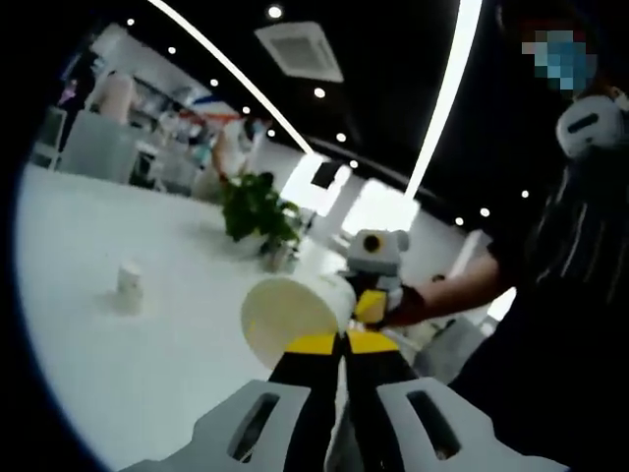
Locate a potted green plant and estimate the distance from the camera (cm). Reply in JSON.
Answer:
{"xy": [254, 208], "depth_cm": 67.2}

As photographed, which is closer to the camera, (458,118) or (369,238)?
(369,238)

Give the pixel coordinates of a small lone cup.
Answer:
(128, 280)

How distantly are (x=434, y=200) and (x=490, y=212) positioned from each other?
1473 millimetres

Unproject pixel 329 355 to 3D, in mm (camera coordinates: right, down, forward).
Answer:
(-3, 51, 84)

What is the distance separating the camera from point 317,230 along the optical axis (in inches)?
204.77

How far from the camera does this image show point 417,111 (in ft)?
7.790

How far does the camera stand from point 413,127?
278.3cm

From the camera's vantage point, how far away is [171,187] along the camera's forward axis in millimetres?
1848

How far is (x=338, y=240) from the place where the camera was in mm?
3655

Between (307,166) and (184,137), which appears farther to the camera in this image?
(307,166)

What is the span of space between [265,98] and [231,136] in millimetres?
2886

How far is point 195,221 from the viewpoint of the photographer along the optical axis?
77.9 cm

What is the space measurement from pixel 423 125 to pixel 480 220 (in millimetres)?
3103

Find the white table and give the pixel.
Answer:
(108, 383)

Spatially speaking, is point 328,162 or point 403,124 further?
point 403,124

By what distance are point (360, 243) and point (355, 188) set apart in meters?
5.132

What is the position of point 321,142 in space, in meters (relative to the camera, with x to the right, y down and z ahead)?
(-0.364, -2.531, 4.912)

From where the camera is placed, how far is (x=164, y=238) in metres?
0.501

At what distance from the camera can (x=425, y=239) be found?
4899mm

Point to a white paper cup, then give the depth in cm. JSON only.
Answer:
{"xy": [290, 317], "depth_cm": 10.7}
